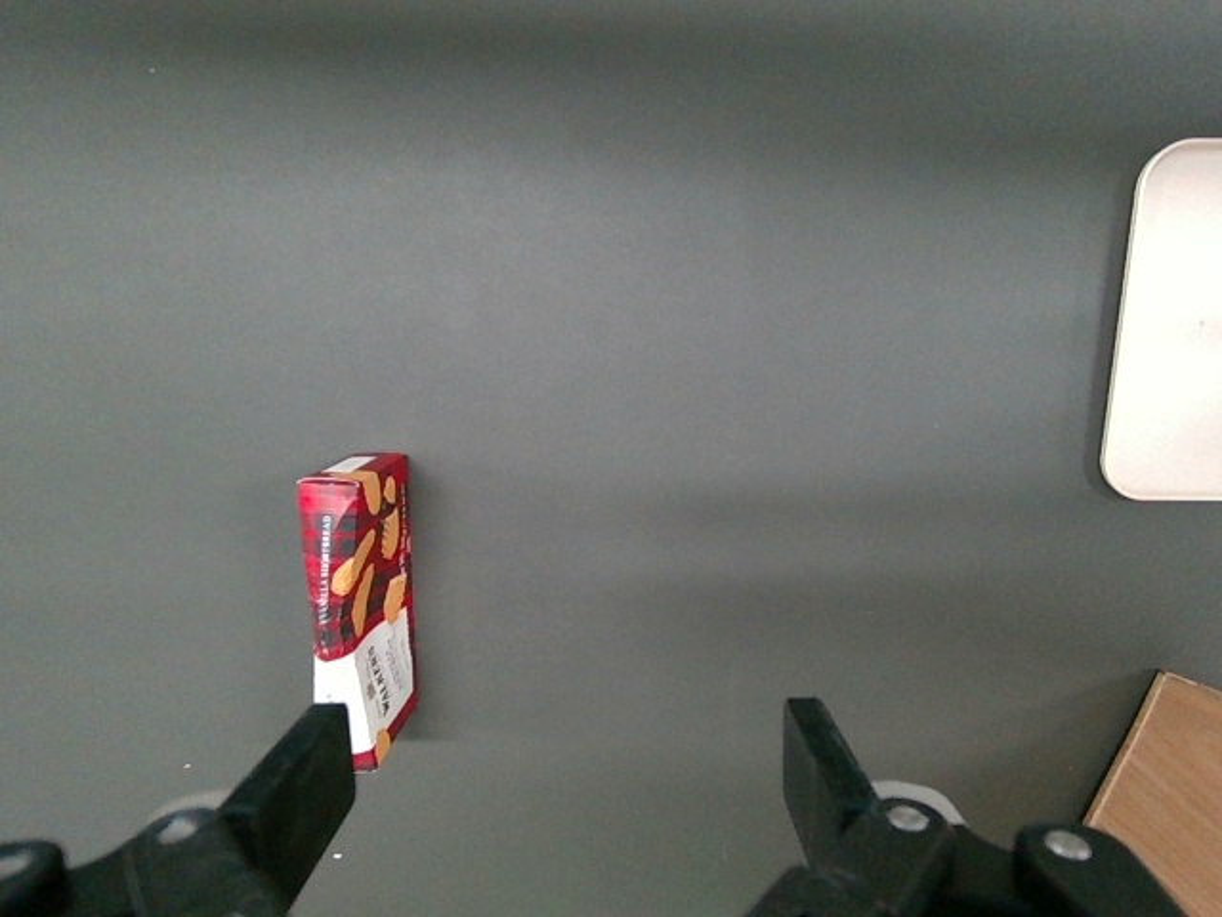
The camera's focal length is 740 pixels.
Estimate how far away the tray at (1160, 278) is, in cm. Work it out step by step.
True size ≈ 25.1 cm
Edges: (1160, 149), (1160, 501)
Size in pixels = 501 - 149 = 352 px
Distance from the camera = focal length × true size / size in pixels = 740 × 25.1 / 352 = 52.8 cm
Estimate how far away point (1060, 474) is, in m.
0.553
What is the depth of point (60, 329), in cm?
52.6
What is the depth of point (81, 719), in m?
0.572
